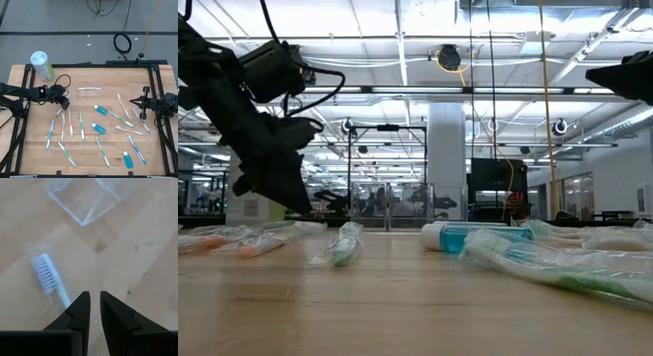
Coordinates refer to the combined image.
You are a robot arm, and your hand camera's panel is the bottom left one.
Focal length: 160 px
### Is the pointing axis of your fingers within 5 cm of the wrapped white-bristled toothbrush seen at x=47, y=274? Yes or no?
Yes

### how much further forward from the gripper tips to the wrapped white-bristled toothbrush seen at x=47, y=274
In cm, please.
2.8

